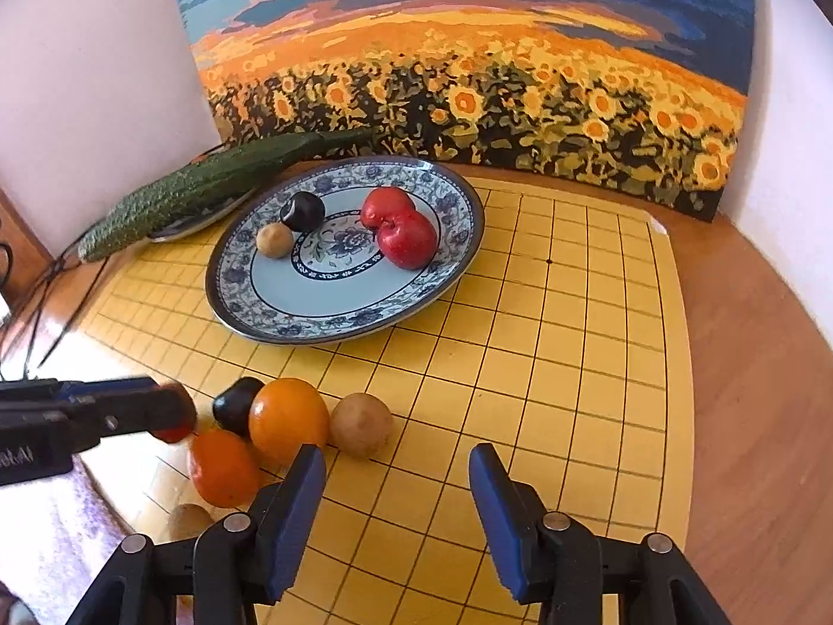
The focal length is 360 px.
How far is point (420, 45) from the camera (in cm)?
19.3
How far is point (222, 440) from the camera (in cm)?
13.6
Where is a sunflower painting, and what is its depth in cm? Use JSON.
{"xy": [320, 50], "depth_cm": 21.5}
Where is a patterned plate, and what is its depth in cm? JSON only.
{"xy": [333, 287], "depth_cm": 19.7}
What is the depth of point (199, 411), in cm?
17.4
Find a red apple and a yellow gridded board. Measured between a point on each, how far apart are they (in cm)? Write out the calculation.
Red apple: pixel (406, 237), depth ≈ 17.6 cm
Yellow gridded board: pixel (561, 363), depth ≈ 15.8 cm
Offset in the image plane ≈ 9.6 cm
Depth offset = 17.6 − 15.8 = 1.8 cm
Total distance = √(offset in the image plane² + depth offset²) = √(9.6² + 1.8²) = 9.8 cm
